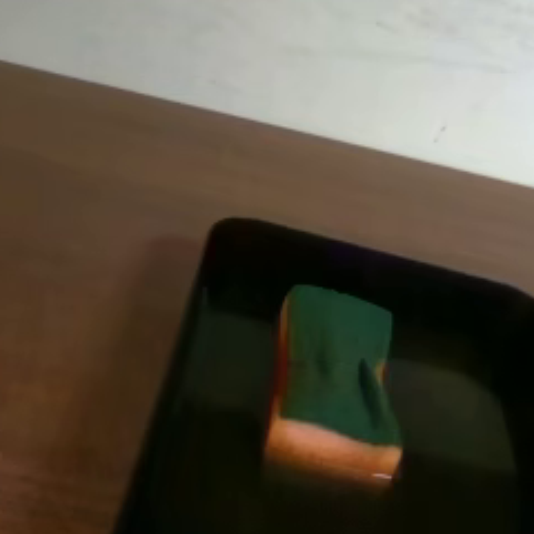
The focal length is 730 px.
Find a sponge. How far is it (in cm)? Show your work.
Location: (332, 434)
Edges: (278, 376), (384, 389)
Apparent size = sqrt((384 - 278)**2 + (389 - 376)**2) = 107 px
Actual size ~ 4.8 cm
Distance from the camera = focal length * actual size / apparent size = 730 * 4.8 / 107 = 32.7 cm
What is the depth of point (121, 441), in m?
0.31
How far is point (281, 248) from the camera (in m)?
0.40
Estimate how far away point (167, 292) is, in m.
0.40
